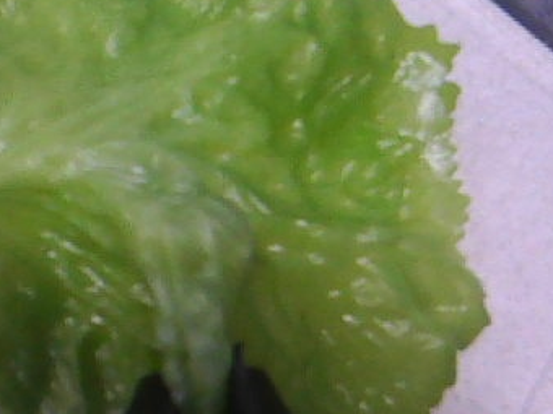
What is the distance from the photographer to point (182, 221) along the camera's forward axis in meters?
0.12

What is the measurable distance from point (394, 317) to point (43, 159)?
0.06 meters

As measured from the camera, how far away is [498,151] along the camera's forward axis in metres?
0.18

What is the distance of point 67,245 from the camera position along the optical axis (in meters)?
0.12

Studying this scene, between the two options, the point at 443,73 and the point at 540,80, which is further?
the point at 540,80

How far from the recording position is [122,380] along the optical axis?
122mm

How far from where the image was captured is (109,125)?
0.13 meters

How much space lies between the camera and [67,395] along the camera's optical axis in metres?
0.12

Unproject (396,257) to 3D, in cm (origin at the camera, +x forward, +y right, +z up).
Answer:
(14.2, 2.1, -0.9)

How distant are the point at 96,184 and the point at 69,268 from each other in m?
0.01

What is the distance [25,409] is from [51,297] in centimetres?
1.8

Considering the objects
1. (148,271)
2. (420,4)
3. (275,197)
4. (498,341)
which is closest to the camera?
(148,271)

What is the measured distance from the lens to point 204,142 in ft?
0.45

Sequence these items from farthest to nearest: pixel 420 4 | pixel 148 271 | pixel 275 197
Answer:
pixel 420 4
pixel 275 197
pixel 148 271

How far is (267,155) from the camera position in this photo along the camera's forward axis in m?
0.14

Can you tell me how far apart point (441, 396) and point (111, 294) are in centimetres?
6.0

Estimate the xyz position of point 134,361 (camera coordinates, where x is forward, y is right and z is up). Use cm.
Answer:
(12.2, -2.2, -2.4)

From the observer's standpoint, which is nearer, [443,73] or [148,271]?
[148,271]

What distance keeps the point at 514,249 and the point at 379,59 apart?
0.05 meters

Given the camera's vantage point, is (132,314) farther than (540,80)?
No

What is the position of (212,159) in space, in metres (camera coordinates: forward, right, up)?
(0.135, -0.011, 0.008)

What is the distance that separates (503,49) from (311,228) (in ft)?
0.25

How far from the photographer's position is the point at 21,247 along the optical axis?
0.406ft
